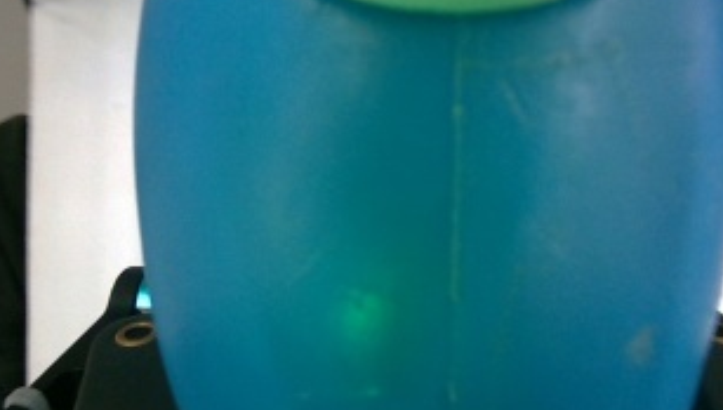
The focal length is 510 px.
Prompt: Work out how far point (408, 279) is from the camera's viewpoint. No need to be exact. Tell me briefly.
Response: The image puts point (408, 279) at a depth of 5 centimetres.

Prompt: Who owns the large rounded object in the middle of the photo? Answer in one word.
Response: Unknown

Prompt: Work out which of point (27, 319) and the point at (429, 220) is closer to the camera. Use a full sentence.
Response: Checking point (27, 319) against the point at (429, 220), the one with less depth is the point at (429, 220).

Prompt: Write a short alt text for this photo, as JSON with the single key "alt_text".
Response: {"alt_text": "Close-up of a blue, rounded, translucent-looking object with a green edge at the top and black parts on either side"}

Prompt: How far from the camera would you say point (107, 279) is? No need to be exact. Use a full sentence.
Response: From where the picture was taken, point (107, 279) is about 29 centimetres away.

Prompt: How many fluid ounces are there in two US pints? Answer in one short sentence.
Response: Two US pints are 32 US fluid ounces.

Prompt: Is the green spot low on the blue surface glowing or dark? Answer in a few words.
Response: It looks softly glowing

